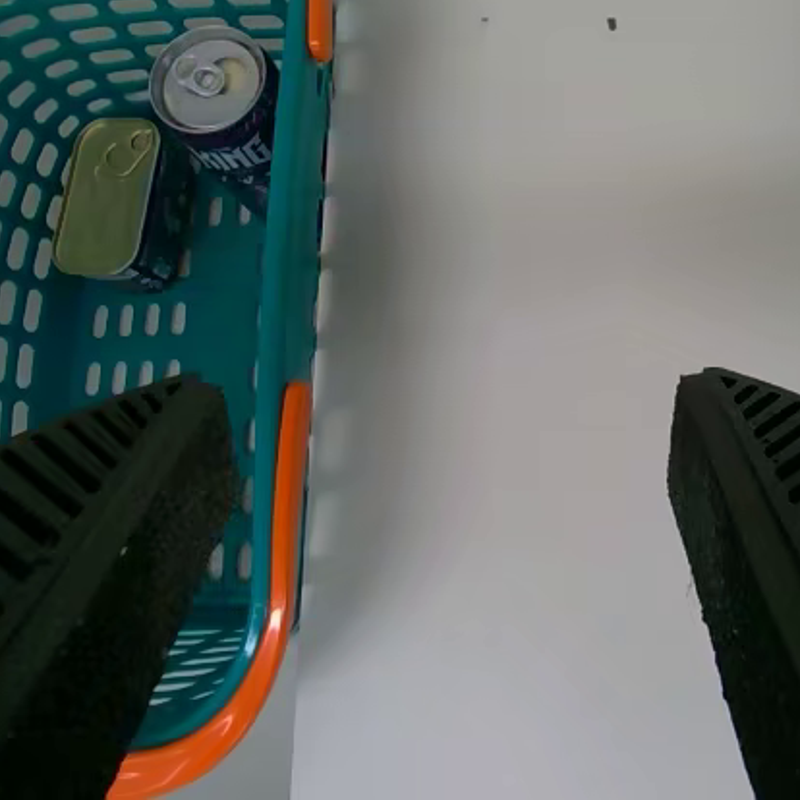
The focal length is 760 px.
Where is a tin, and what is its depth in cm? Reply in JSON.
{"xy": [107, 198], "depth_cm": 44.6}
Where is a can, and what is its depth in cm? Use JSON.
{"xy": [213, 82], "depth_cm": 33.6}
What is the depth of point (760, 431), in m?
0.10
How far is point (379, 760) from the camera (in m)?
0.28
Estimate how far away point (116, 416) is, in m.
0.10
